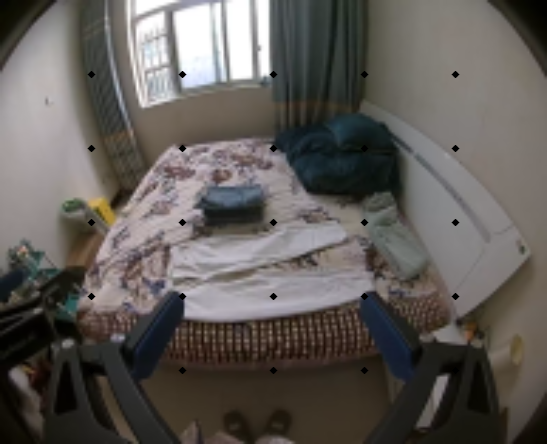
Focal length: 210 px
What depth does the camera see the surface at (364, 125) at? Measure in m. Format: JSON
{"estimate_m": 1.13}
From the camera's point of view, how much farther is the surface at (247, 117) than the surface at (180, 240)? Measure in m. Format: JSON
{"estimate_m": 1.11}
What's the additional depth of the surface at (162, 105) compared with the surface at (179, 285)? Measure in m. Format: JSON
{"estimate_m": 1.13}
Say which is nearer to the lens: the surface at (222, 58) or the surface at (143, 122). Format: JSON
{"estimate": "surface at (222, 58)"}
